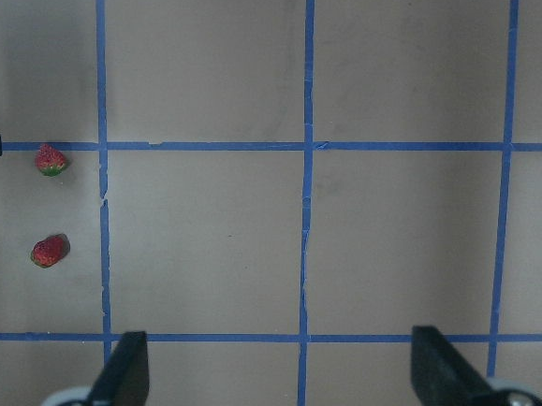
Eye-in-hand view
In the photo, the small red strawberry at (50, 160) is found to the left of the gripper.
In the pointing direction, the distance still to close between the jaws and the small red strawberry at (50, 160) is 33.9cm.
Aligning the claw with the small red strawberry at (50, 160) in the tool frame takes 23.7cm to the left and 4.8cm up.
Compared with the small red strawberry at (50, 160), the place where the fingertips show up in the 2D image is lower.
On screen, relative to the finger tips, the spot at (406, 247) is higher.
